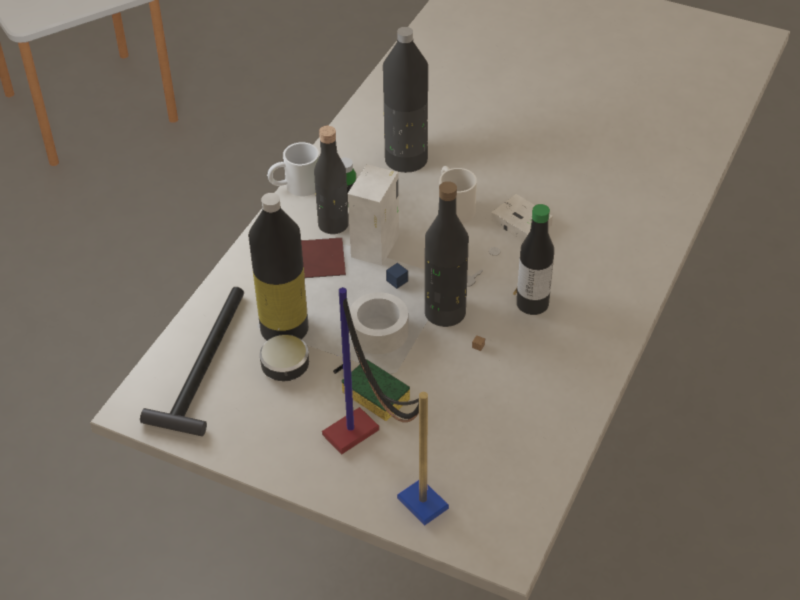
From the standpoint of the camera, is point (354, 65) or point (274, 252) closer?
point (274, 252)

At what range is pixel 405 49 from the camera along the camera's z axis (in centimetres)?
251.4

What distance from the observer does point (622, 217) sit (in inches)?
102.47

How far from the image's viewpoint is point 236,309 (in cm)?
242.8

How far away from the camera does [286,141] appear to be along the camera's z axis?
12.982ft

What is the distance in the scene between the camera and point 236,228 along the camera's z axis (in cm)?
370.0

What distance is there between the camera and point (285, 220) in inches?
86.91

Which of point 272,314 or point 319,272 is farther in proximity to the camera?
point 319,272

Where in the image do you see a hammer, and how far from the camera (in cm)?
[195, 376], 230.0 cm

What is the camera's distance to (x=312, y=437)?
2237 mm

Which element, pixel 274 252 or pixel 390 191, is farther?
pixel 390 191

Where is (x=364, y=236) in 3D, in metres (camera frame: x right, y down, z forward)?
(-0.066, -0.118, 2.477)

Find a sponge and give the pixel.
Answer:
[386,384]

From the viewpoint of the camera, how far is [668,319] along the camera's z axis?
3448 millimetres

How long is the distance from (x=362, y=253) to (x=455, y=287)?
250 mm

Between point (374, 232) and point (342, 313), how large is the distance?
0.46 meters

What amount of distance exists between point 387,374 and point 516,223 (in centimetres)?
45.4

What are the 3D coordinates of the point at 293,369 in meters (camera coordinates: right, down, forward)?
(-0.183, 0.120, 2.301)

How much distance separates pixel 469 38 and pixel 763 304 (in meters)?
1.10
